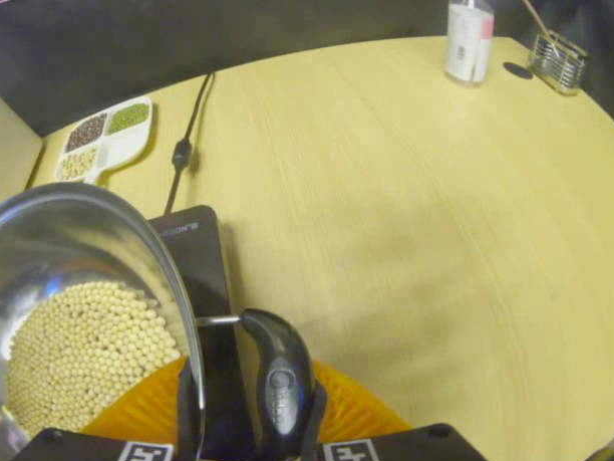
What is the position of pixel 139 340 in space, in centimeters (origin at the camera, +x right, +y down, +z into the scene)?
(-10.6, 8.4, 17.9)

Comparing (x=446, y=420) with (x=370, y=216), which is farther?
(x=370, y=216)

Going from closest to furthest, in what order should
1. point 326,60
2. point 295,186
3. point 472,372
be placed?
point 472,372 → point 295,186 → point 326,60

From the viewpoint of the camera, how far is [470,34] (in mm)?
293

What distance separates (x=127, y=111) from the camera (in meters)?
0.388

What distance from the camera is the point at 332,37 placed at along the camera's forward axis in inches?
17.24

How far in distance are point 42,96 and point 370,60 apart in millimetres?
530

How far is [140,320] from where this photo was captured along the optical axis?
0.187 meters

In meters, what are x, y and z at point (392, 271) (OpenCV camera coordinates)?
(0.072, 0.038, 0.260)

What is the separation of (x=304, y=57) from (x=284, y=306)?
420 millimetres

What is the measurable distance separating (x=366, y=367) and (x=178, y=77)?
0.509m

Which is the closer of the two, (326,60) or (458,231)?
(458,231)

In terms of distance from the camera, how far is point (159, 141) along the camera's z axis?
0.368m

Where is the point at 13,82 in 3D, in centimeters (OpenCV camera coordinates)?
(-44.3, -27.1, 29.2)

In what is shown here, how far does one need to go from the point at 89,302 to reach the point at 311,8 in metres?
0.511

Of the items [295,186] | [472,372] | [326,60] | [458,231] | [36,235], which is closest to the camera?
[36,235]

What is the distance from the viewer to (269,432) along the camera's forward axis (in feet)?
0.307

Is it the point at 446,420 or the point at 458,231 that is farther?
the point at 458,231

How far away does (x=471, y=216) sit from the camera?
0.278 metres

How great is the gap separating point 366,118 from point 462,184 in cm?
14.1

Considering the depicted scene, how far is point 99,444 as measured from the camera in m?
0.053

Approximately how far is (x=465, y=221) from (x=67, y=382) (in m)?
0.362

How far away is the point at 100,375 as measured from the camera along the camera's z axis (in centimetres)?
16.5
